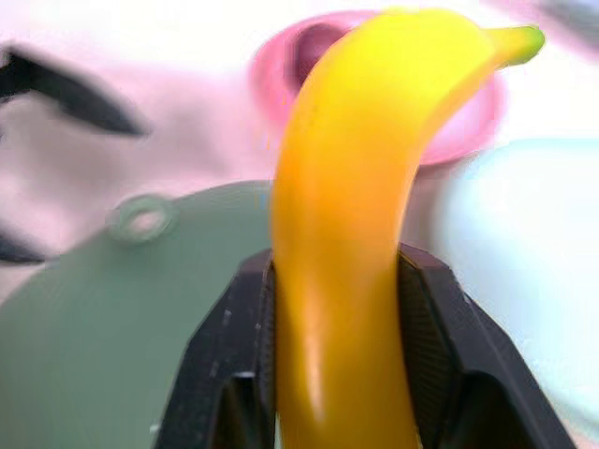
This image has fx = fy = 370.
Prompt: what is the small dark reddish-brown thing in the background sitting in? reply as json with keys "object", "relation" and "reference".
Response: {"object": "dark reddish-brown thing", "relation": "in", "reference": "pink dish"}

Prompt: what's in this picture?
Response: a close-up of a yellow banana held in a dark gripper, with a green item, a pink dish and a pale round item blurred behind it.

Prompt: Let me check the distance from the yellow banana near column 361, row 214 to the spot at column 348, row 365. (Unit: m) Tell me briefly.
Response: It comes to 0.031 meters.

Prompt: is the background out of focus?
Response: yes, the things in the background look blurry.

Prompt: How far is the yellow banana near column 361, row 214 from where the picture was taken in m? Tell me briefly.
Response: 0.078 meters or so.

